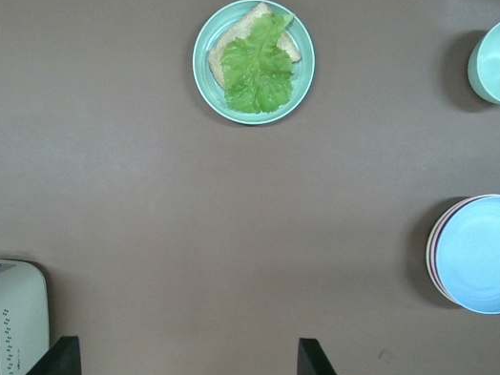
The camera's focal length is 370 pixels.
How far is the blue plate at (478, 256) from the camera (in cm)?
63.3
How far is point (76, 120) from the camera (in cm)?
62.5
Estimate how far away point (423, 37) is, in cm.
61.6
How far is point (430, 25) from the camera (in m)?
0.614
